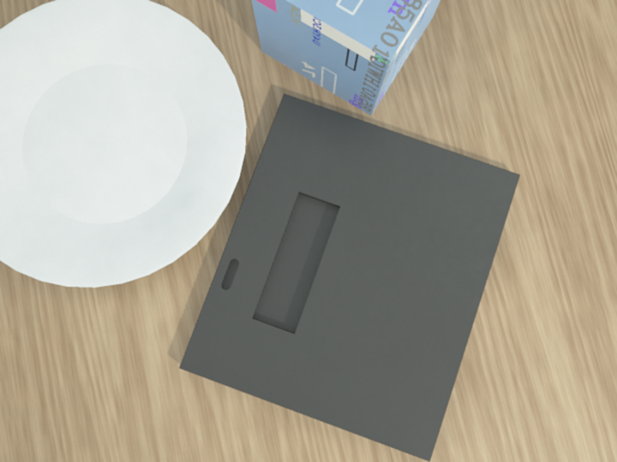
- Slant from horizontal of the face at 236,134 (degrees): 23
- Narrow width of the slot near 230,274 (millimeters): 7
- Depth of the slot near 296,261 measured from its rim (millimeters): 7
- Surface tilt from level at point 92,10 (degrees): 24
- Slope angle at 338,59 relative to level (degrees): 90
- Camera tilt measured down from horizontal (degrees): 83
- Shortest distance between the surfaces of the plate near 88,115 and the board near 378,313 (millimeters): 13
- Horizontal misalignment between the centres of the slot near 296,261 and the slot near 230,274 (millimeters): 45
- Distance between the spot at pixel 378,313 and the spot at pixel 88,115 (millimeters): 244
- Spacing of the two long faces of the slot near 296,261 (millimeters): 30
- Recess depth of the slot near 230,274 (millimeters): 5
